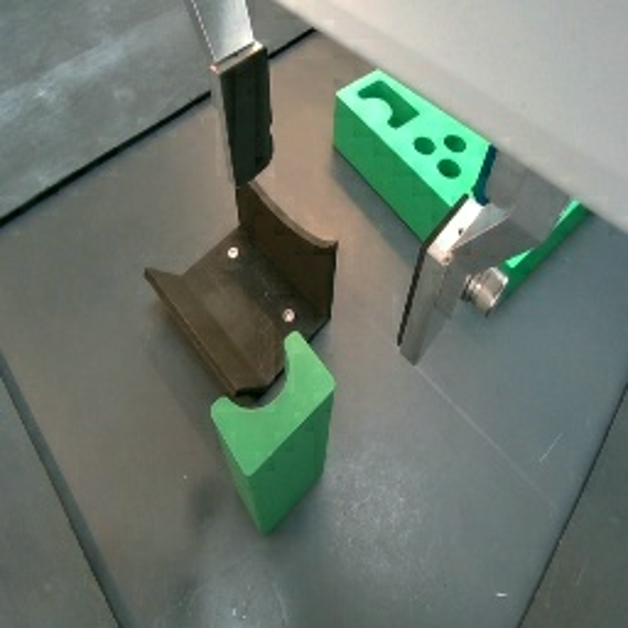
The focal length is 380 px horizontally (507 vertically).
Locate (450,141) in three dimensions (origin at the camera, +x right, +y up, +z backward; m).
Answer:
(0.146, 0.132, -0.387)

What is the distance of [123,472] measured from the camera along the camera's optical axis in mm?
281

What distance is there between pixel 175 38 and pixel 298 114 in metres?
0.16

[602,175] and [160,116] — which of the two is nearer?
[602,175]

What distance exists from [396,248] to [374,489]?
0.18 meters

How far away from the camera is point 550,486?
28.2 centimetres

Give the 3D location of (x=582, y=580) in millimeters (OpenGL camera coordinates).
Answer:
(171, -124, -235)

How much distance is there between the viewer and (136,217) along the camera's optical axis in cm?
39.4

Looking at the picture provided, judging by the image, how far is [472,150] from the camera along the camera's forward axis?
0.37 meters

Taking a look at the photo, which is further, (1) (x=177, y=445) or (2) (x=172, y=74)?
(2) (x=172, y=74)

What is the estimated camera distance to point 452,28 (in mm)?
69

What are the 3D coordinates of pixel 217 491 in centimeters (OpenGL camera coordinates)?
(-6.5, -9.7, -27.6)

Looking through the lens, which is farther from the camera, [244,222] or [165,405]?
[244,222]

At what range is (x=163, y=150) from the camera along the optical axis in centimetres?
44.0

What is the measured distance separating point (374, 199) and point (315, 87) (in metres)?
0.17

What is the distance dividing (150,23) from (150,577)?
17.48 inches

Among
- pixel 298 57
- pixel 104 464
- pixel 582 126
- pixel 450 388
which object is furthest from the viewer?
pixel 298 57

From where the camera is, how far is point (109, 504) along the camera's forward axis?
271 mm

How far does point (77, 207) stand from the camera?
40.0cm

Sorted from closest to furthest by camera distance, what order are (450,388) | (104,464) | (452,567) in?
(452,567) < (104,464) < (450,388)

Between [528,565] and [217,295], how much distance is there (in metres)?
0.28

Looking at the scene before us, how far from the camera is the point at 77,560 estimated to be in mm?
241

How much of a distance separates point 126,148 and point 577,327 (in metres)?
0.49
